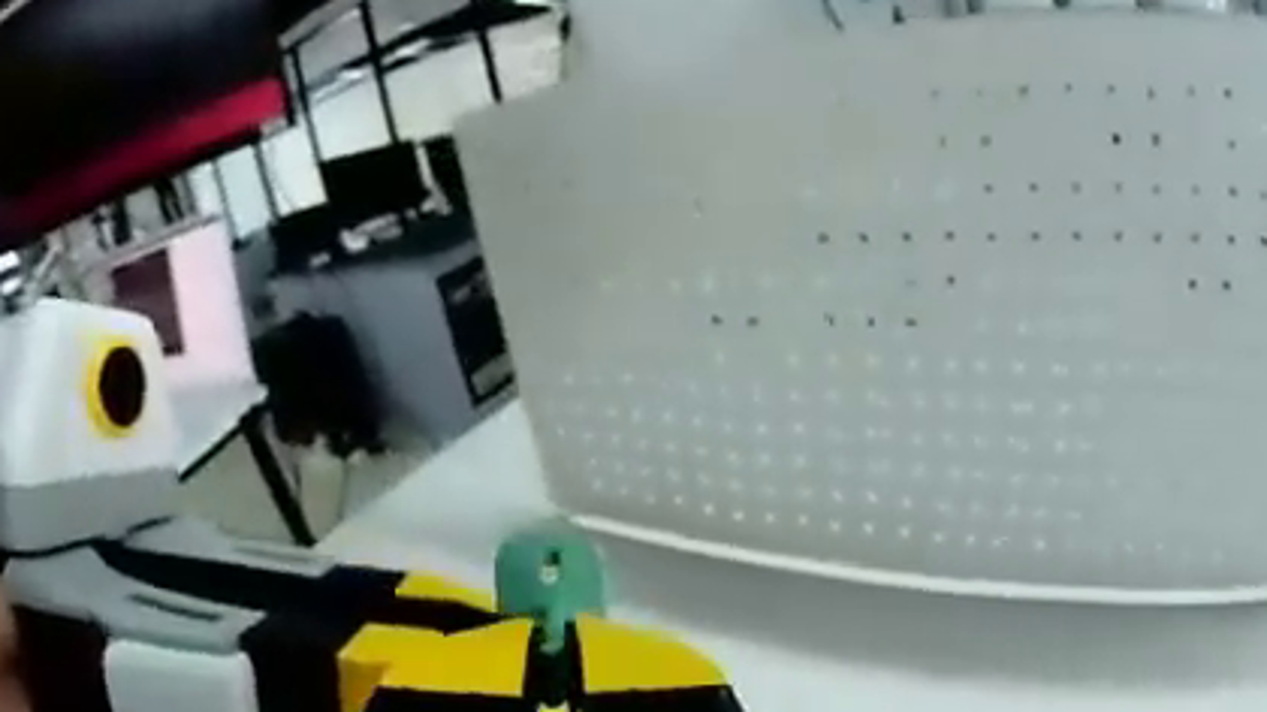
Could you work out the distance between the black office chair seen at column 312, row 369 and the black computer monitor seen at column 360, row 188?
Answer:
940 millimeters
